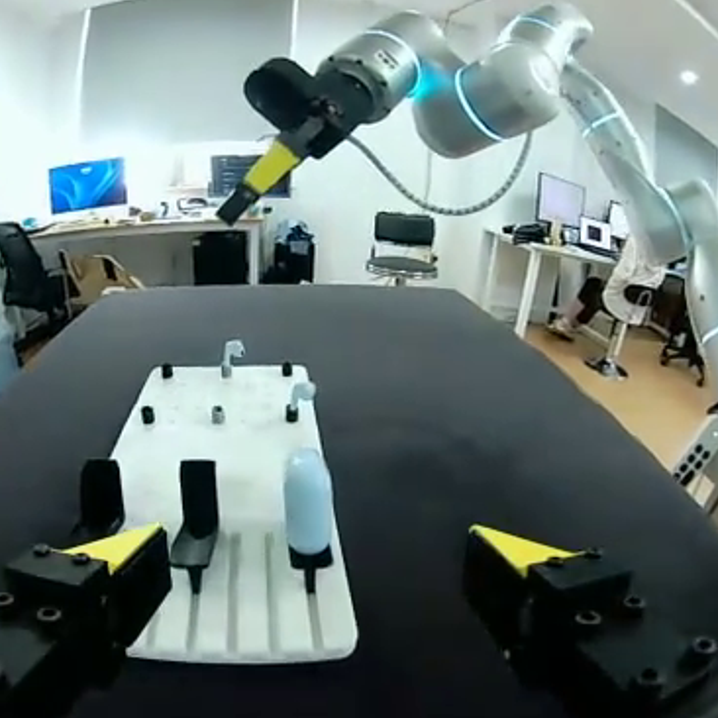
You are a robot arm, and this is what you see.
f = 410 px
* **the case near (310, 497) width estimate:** 0.9 inches
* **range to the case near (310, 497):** 7.2 inches
